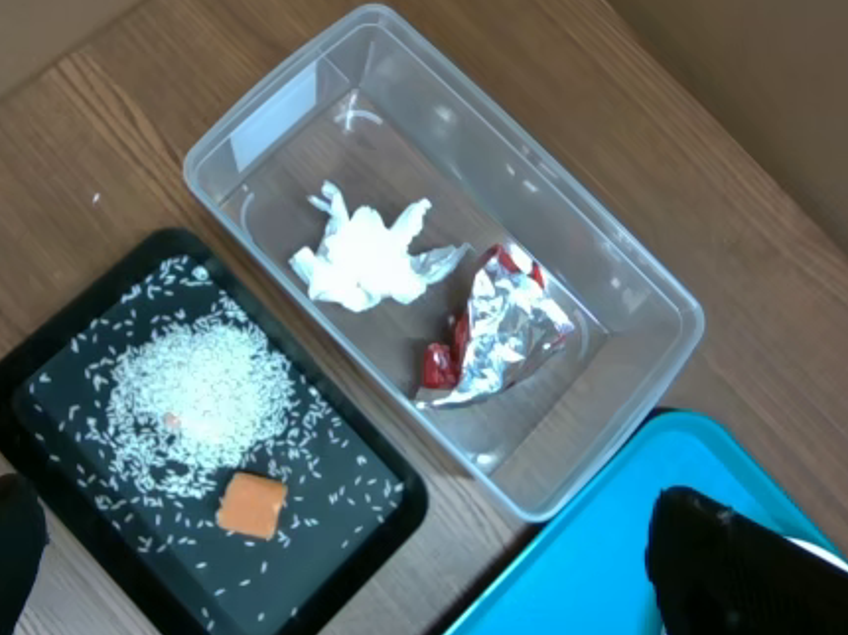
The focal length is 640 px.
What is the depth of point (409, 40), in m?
0.43
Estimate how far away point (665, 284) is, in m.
0.42
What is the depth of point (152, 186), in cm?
49.2
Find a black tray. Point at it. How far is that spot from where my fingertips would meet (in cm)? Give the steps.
Where the fingertips would meet: pixel (340, 510), depth ≈ 9.5 cm
Black tray: pixel (286, 578), depth ≈ 44.6 cm
Forward = object depth - fingertip depth = 44.6 - 9.5 = 35.1 cm
Right of the fingertips ≈ -4.1 cm
Down from the fingertips ≈ 17.2 cm
Total distance = √(forward² + right² + down²) = √(35.1² + (-4.1)² + 17.2²) = 39.3 cm
